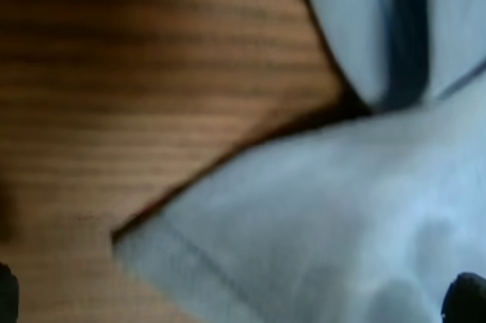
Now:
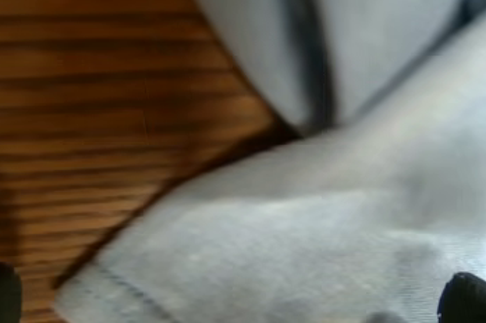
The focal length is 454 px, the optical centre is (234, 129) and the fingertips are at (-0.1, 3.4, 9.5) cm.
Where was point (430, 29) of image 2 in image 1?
out of view
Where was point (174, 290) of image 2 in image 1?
[228, 248]
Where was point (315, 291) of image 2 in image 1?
[345, 257]
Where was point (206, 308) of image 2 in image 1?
[254, 267]
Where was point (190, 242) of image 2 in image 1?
[250, 205]
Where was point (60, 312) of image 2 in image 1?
[120, 261]
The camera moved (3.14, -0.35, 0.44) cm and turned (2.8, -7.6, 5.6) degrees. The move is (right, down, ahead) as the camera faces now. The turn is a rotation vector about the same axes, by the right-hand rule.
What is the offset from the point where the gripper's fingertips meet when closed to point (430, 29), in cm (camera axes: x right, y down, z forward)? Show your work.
In image 1: out of view, so can't triangulate
Depth ≈ 9.4 cm
Right of the camera = (x - centre x) · depth / focal length = (430 - 234) · 9.4 / 454 = 4.1 cm
Down from the camera = (y - centre y) · depth / focal length = (29 - 129) · 9.4 / 454 = -2.1 cm
Offset = (right, down, depth) - fingertips = (4.1, -2.1, 9.4) - (-0.1, 3.4, 9.5) = (4.2, -5.5, -0.1) cm
Would the fingertips close on that exact spot? no
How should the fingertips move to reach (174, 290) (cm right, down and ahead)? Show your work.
In image 1: (228, 248)
Lens distortion: small
With the camera's turn undone = (228, 248) rotated by (-2.8, 7.6, -5.6) degrees = (302, 270)
Disparity in x = 302 - 174 = 128 px
Pixels from centre = 302 - 234 = 68 px
Depth = (focal length · move right - pixels from centre · move ahead) / disparity = (454 · 3.14 - 68 · 0.44) / 128 = (1425.56 - 29.92) / 128 = 1395.64 / 128 = 10.9 cm
Right of the camera = (x - centre x) · depth / focal length = (174 - 234) · 10.9 / 454 = -1.4 cm
Down from the camera = (y - centre y) · depth / focal length = (290 - 129) · 10.9 / 454 = 3.9 cm
Offset = (right, down, depth) - fingertips = (-1.4, 3.9, 10.9) - (-0.1, 3.4, 9.5) = (-1.3, 0.5, 1.4) cm
Would the fingertips close on that exact spot? maybe
